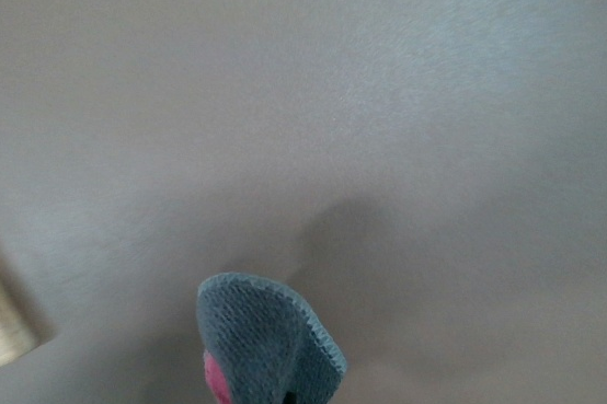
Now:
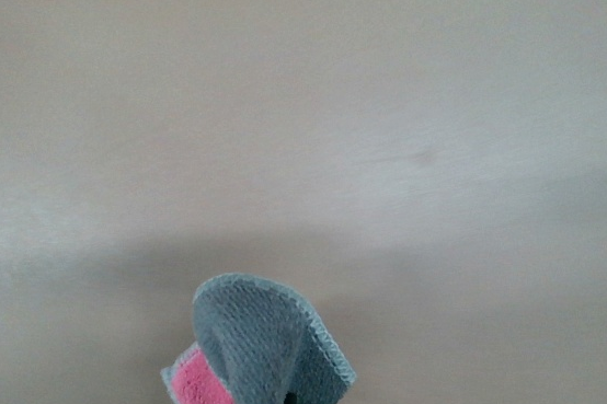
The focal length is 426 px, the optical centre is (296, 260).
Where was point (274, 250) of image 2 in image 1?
[378, 105]
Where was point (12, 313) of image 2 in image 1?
[125, 283]
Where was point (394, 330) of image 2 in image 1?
[549, 146]
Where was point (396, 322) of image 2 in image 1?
[548, 136]
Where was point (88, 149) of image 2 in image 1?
[131, 72]
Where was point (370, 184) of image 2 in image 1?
out of view
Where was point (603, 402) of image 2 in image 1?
out of view
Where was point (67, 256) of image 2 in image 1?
[156, 202]
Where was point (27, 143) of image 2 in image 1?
[66, 93]
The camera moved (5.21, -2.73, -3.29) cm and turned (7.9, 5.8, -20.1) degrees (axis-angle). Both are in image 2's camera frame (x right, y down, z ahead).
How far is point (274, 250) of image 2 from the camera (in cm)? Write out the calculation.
Match in image 1: (378, 105)
Lens distortion: small
With the camera's turn undone = (378, 105) rotated by (-7.9, -5.8, 20.1) degrees = (368, 198)
Shift in x = 368 − 274 = 94 px
Pixels from centre = 368 − 296 = 72 px
Depth = (focal length × move right − pixels from centre × move ahead) ÷ shift = (426 × 5.21 − 72 × (-3.29)) ÷ 94 = (2219.46 − (-236.88)) ÷ 94 = 2456.34 ÷ 94 = 26.1 cm
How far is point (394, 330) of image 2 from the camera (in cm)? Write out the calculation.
Match in image 1: (549, 146)
Lens distortion: small
With the camera's turn undone = (549, 146) rotated by (-7.9, -5.8, 20.1) degrees = (504, 290)
Shift in x = 504 − 394 = 110 px
Pixels from centre = 504 − 296 = 208 px
Depth = (focal length × move right − pixels from centre × move ahead) ÷ shift = (426 × 5.21 − 208 × (-3.29)) ÷ 110 = (2219.46 − (-684.32)) ÷ 110 = 2903.78 ÷ 110 = 26.4 cm
